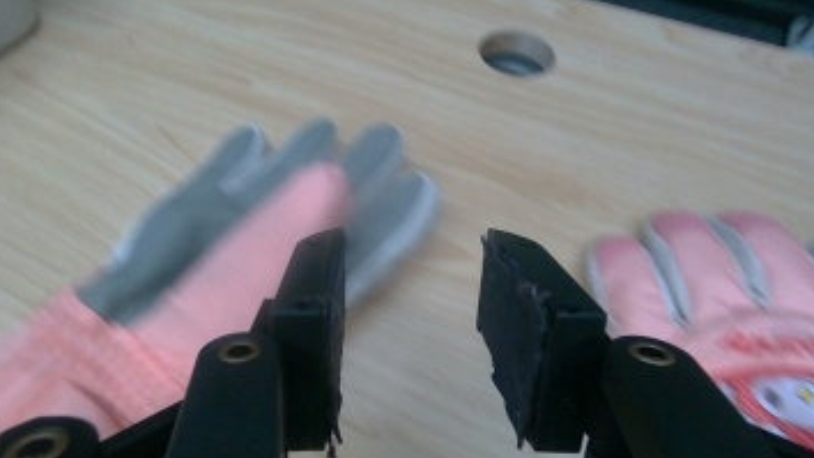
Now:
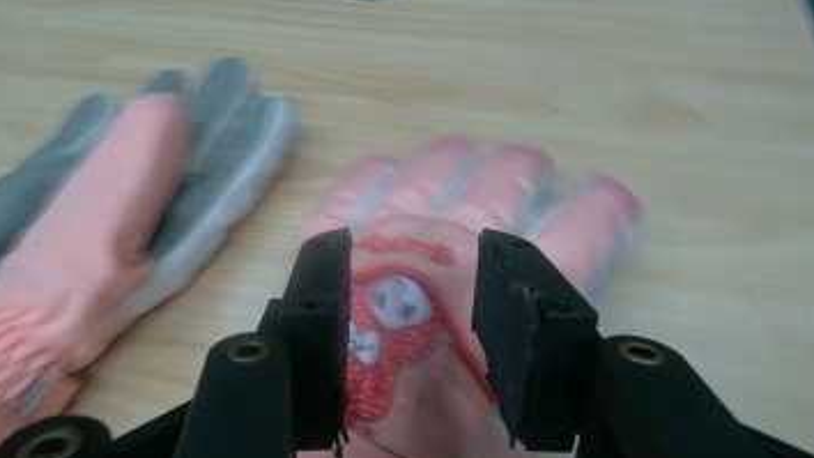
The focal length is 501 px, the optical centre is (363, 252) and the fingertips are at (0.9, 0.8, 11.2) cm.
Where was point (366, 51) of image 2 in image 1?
[505, 132]
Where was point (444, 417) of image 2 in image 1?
out of view
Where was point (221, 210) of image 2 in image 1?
[365, 282]
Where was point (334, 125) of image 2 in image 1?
[467, 206]
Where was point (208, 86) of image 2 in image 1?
[363, 148]
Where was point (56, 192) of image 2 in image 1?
[222, 236]
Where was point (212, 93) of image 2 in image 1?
[367, 157]
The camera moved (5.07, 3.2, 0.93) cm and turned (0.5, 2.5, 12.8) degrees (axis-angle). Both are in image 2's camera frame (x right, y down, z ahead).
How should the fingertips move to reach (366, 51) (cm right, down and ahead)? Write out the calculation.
Same point in image 1: (505, 132)
Lens distortion: small
Without the rotation = (505, 132) rotated by (-0.5, -2.5, -12.8) degrees = (452, 112)
Disparity in x = 452 − 366 = 86 px
Pixels from centre = 452 − 363 = 89 px
Depth = (focal length × move right − pixels from centre × move ahead) ÷ disparity = (501 × 5.07 − 89 × 0.93) ÷ 86 = (2540.07 − 82.77) ÷ 86 = 2457.3 ÷ 86 = 28.6 cm
Right of the camera = (x − centre x) × depth ÷ focal length = (366 − 363) × 28.6 ÷ 501 = 0.2 cm
Down from the camera = (y − centre y) × depth ÷ focal length = (51 − 252) × 28.6 ÷ 501 = -11.5 cm
From the fingertips = (right, down, depth) − fingertips = (0.2, -11.5, 28.6) − (0.9, 0.8, 11.2) = (-0.7, -12.3, 17.4) cm
Is that point where the fingertips would close? no
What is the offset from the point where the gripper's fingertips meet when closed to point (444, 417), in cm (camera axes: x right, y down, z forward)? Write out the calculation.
Same point in image 1: out of view, so can't triangulate
Depth by eye ≈ 12.8 cm
Right of the camera = (x − centre x) × depth ÷ focal length = (444 − 363) × 12.8 ÷ 501 = 2.1 cm
Down from the camera = (y − centre y) × depth ÷ focal length = (417 − 252) × 12.8 ÷ 501 = 4.2 cm
From the fingertips = (right, down, depth) − fingertips = (2.1, 4.2, 12.8) − (0.9, 0.8, 11.2) = (1.2, 3.4, 1.6) cm
Is that point where the fingertips would close? no
